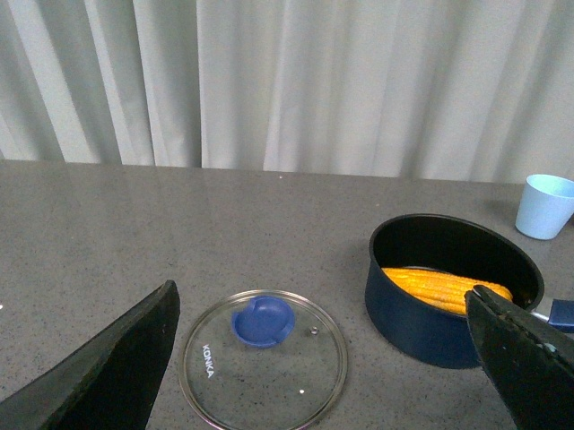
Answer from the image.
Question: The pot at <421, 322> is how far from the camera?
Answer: 32.7 cm

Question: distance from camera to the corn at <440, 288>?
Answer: 37.4 cm

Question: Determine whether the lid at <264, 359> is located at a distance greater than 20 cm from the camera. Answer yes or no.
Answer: yes

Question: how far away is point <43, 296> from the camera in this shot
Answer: 42.7 cm

